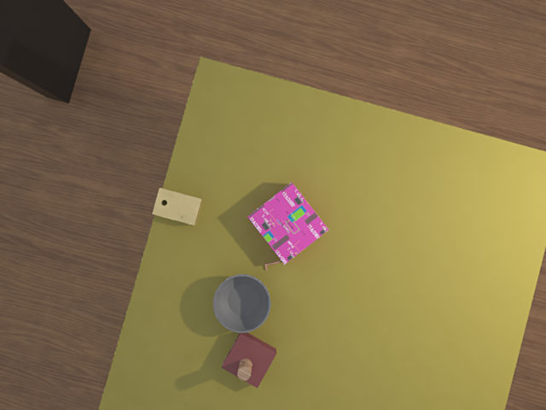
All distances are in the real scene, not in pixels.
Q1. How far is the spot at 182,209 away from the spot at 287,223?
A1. 24.3 cm.

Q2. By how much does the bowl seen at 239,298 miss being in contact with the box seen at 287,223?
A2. 6.5 cm.

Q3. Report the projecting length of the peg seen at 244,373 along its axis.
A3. 5.3 cm.

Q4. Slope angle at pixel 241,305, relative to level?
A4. 0 deg.

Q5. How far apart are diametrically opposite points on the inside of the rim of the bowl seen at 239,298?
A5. 12.4 cm.

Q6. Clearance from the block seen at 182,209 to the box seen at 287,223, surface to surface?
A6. 11.5 cm.

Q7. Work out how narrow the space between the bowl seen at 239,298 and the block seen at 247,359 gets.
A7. 0.6 cm.

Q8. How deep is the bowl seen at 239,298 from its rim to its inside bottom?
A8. 4.3 cm.

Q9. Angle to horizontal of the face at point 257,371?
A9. 0 deg.

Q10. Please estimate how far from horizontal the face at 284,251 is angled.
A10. 0 deg.

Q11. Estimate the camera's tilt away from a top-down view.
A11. 2 deg.

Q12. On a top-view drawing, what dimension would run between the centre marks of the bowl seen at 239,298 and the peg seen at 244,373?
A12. 14.1 cm.

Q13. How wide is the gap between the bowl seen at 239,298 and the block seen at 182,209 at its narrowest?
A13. 14.4 cm.

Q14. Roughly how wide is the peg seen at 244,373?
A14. 2.9 cm.

